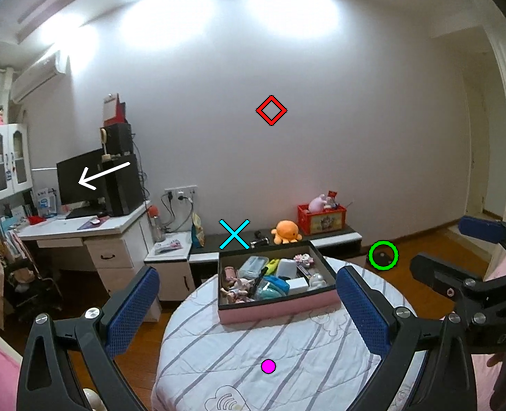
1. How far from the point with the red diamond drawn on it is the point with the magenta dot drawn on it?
About 146.1 centimeters, straight-line.
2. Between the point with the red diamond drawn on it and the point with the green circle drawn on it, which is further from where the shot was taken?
The point with the green circle drawn on it, it's more distant.
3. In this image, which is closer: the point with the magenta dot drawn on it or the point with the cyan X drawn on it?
The point with the magenta dot drawn on it is in front.
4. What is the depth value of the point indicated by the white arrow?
The depth is 120.4 centimeters.
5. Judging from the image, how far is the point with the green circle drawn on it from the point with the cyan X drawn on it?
Somewhere around 138.6 centimeters.
